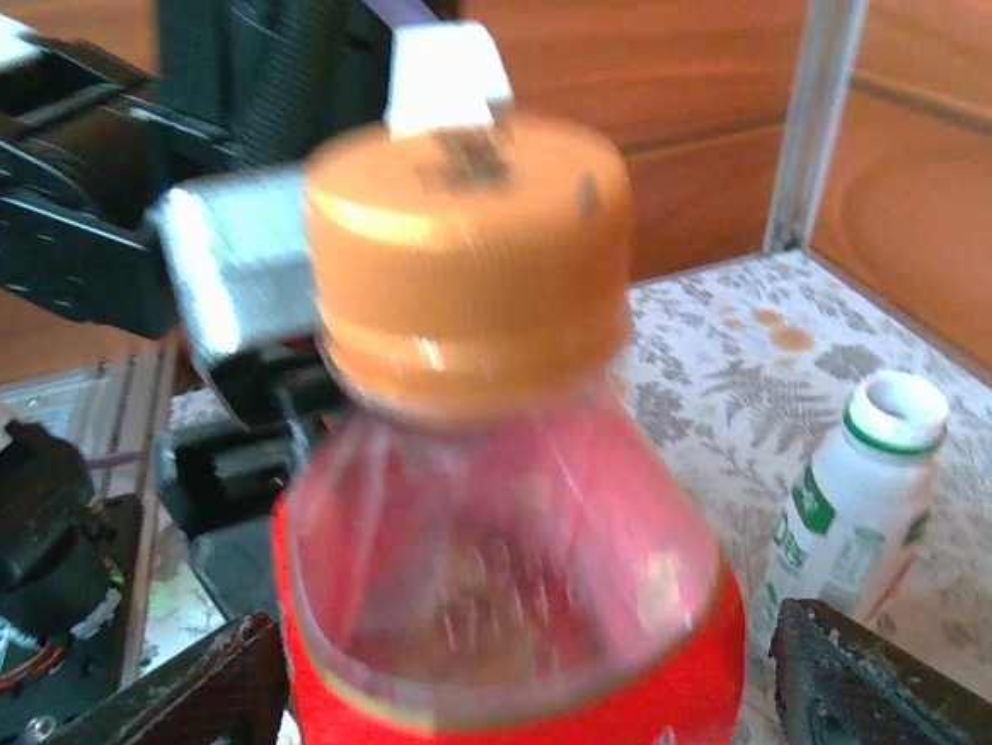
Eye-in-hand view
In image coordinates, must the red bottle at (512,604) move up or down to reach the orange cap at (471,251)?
Up

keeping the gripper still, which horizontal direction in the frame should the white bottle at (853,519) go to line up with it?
Left

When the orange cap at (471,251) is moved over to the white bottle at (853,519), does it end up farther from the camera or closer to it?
Farther

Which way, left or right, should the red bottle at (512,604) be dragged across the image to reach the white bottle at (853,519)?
Right

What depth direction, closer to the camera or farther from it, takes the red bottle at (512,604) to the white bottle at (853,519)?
Farther

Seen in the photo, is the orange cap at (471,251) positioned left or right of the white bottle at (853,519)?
Left

